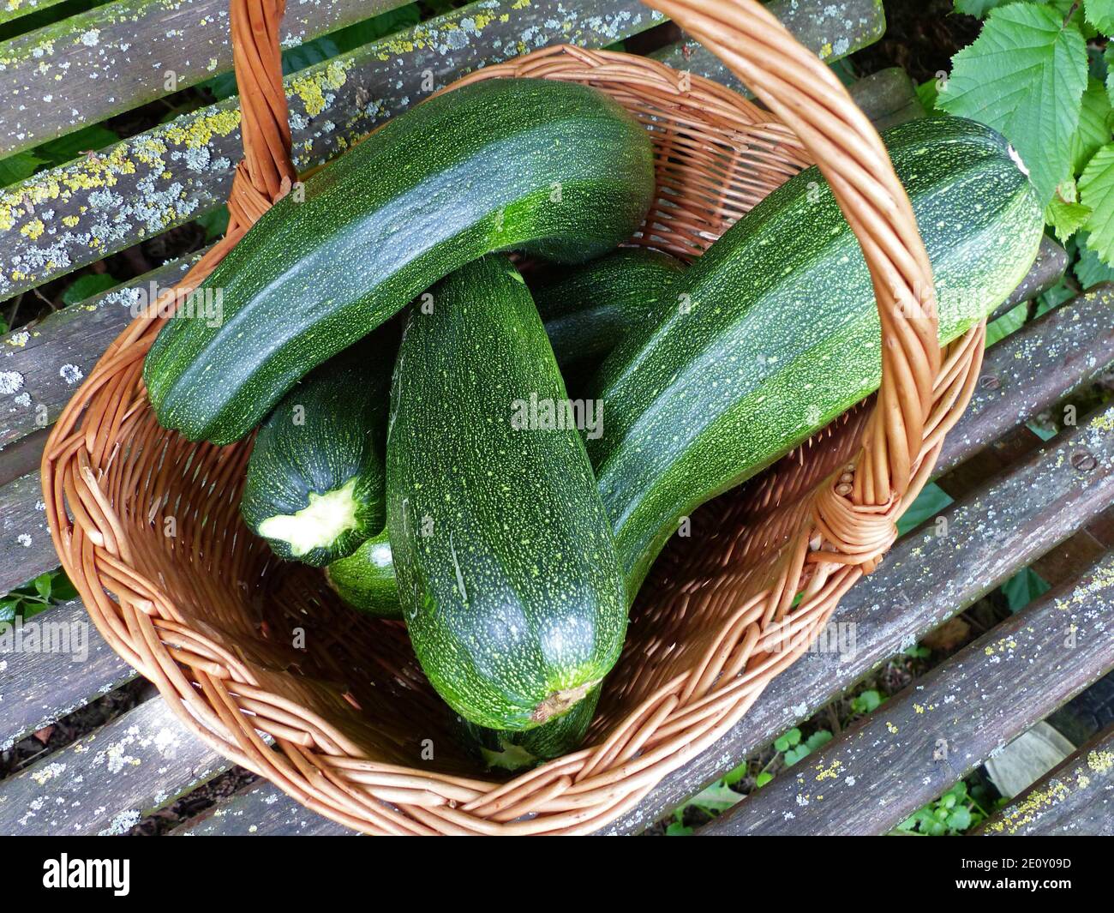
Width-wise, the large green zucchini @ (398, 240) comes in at 7.8 cm.
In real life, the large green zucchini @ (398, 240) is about 27.0 cm long.
